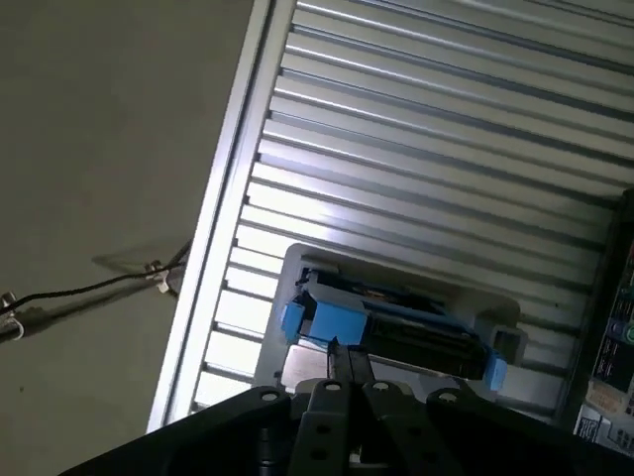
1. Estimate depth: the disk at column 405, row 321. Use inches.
Looks like 8.2 in.
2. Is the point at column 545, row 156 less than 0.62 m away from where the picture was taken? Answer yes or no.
yes
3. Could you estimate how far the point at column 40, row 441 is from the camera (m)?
The depth is 1.220 m.
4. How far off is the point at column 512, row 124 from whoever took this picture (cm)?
35.0 cm, roughly.
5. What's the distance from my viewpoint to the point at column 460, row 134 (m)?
That's 0.351 m.
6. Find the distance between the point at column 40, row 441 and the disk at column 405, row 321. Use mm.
It's about 1484 mm.
